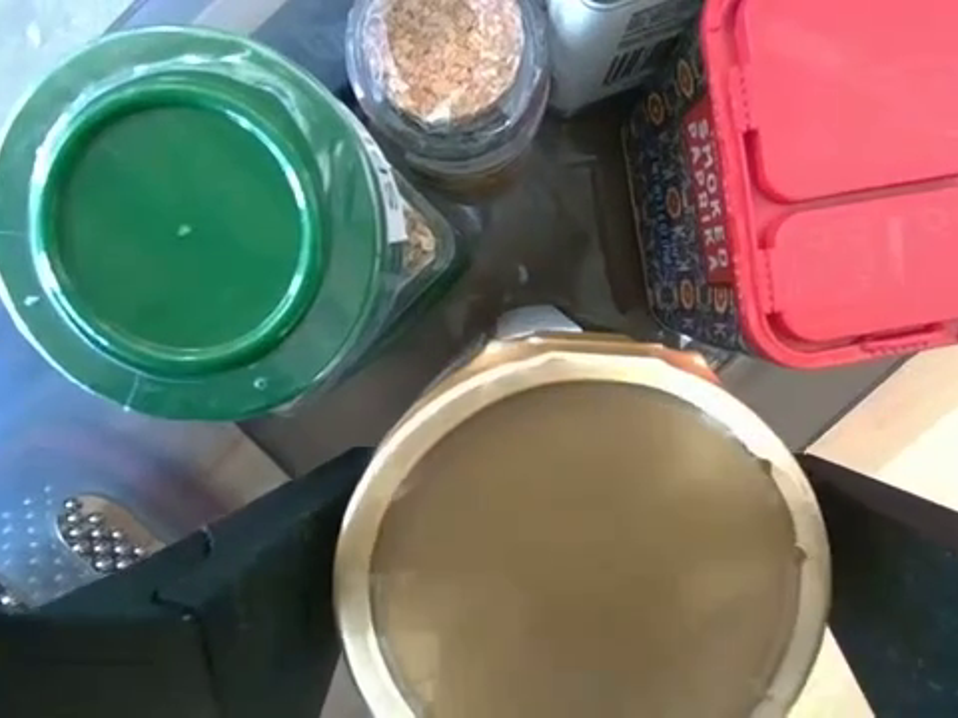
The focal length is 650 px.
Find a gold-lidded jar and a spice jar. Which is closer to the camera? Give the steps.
Gold-lidded jar: at (583, 547), depth ≈ 8.0 cm
Spice jar: at (446, 56), depth ≈ 11.1 cm
Comparison: 8.0 < 11.1
Closer to the camera: gold-lidded jar
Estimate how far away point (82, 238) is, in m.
0.073
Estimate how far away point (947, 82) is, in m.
0.095
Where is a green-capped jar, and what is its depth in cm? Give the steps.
Location: (220, 248)
Opposite edges: (44, 81), (336, 373)
Span in the image = sqrt((336 - 44)^2 + (373 - 81)^2) = 413 px
True span ≈ 4.7 cm
Depth = focal length * true span / span in the image = 650 * 4.7 / 413 = 7.4 cm
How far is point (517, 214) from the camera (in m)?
0.180
